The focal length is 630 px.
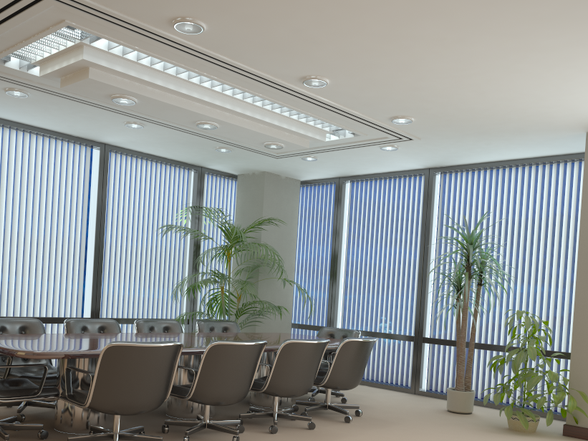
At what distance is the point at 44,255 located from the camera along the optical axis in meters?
7.67

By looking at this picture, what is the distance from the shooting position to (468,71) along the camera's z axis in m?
5.08

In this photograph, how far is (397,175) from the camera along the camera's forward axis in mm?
8974

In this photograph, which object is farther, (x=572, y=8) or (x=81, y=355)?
(x=81, y=355)

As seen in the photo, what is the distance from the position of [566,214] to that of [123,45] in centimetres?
527

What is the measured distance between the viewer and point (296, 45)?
4.74 metres

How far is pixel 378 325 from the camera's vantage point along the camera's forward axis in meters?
8.97

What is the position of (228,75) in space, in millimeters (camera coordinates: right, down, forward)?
(-546, -1196, 5453)

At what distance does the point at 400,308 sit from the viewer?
8.82 meters

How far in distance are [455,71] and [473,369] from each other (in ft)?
14.1

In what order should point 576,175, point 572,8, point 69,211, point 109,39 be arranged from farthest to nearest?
1. point 69,211
2. point 576,175
3. point 109,39
4. point 572,8

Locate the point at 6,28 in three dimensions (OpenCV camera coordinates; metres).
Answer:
(-2.06, -1.36, 4.68)

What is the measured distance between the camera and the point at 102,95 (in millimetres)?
5568

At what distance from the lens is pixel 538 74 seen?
505 cm

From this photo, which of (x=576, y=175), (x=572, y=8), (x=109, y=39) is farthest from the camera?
(x=576, y=175)

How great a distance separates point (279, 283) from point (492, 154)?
3665mm

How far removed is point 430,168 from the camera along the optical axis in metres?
8.64

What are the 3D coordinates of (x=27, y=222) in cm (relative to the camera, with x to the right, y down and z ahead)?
(-320, 2, 755)

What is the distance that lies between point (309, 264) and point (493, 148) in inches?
144

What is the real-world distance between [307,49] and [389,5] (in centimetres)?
90

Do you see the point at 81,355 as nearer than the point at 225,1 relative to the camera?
No

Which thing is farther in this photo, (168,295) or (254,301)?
(168,295)

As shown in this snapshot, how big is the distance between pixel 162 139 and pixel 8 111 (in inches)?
69.1
